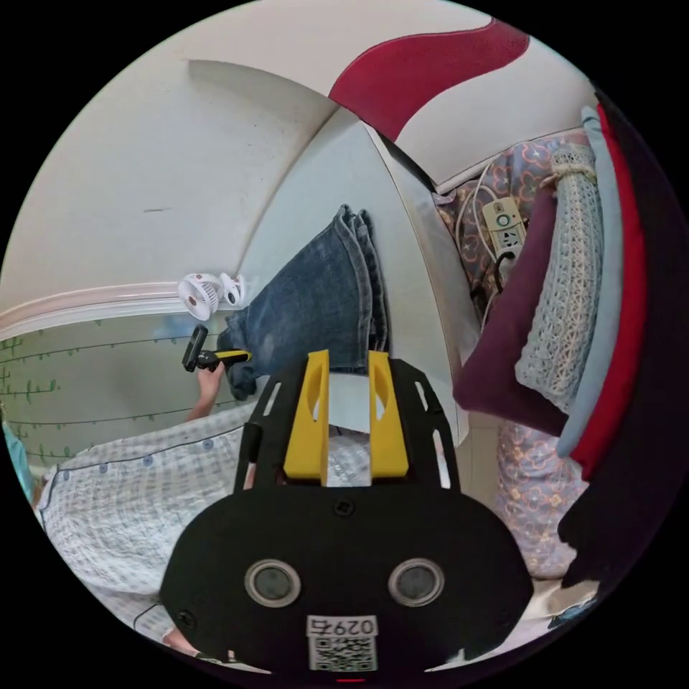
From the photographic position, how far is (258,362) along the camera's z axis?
0.625m

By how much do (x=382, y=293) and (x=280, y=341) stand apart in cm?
31.3

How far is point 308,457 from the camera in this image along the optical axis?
63 mm

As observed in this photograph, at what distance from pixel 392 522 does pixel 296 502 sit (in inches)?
1.04

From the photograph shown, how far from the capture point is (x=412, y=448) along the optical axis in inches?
2.52

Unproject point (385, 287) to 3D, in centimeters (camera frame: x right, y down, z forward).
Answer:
(5.3, -8.1, 25.4)

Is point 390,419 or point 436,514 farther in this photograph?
point 390,419

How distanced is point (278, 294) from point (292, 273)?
0.078m

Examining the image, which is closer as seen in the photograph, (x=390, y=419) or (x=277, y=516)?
(x=277, y=516)

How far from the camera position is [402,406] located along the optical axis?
8.0cm

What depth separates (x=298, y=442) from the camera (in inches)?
2.68

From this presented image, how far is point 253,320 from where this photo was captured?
0.606m

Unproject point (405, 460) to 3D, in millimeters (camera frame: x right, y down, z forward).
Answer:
(21, 38, 61)

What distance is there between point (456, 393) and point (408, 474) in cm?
14.1

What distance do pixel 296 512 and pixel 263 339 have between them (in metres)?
0.571

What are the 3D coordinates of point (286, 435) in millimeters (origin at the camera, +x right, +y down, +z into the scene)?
(-22, 32, 70)

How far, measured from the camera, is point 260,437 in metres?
0.070

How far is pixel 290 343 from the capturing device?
443 millimetres

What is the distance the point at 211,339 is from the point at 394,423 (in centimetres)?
119.1

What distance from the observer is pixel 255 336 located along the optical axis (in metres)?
0.604

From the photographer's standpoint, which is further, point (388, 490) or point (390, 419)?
point (390, 419)
